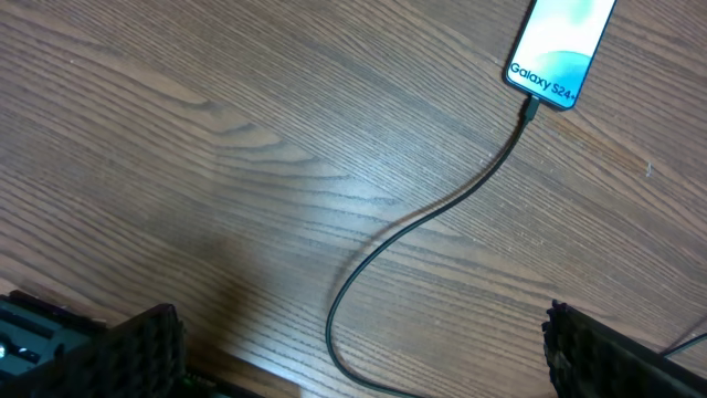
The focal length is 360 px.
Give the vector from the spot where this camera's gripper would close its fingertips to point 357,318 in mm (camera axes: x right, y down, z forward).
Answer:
(4, 73, 224)

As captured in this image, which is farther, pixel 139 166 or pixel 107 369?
pixel 139 166

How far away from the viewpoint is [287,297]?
0.31m

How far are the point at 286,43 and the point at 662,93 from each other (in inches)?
14.73

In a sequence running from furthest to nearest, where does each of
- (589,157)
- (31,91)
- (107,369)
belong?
(589,157), (31,91), (107,369)

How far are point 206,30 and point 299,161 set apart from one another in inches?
5.33

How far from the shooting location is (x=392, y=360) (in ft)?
1.06

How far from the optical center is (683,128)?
36.2 centimetres

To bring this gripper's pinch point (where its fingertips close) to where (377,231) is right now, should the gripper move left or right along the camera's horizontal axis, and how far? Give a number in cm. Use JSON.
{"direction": "right", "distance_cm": 2.1}

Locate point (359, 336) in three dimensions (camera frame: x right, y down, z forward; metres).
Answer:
(0.005, 0.122, 0.320)

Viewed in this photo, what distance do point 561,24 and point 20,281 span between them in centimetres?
51.8

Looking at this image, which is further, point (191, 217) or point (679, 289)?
point (679, 289)

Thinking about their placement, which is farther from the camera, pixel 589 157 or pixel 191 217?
pixel 589 157

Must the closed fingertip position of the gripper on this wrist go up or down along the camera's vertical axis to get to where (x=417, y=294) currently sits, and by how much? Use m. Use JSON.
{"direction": "down", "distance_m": 0.053}

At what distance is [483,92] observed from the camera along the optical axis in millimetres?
334

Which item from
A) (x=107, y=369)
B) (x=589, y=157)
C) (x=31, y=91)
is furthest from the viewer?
(x=589, y=157)

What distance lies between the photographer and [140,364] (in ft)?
0.26

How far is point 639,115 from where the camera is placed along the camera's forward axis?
35.5cm

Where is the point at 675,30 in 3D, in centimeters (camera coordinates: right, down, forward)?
(32.5, -17.1, 36.0)

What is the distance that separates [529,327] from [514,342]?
0.02 m

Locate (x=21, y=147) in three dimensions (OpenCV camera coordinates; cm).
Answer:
(-26.5, -4.1, 28.3)

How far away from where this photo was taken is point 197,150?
30.1 centimetres

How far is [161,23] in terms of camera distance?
0.30 meters

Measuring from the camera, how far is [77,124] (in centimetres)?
28.9

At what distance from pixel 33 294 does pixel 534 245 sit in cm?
43.4

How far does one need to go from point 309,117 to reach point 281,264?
0.426 feet

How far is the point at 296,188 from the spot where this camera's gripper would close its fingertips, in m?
0.23
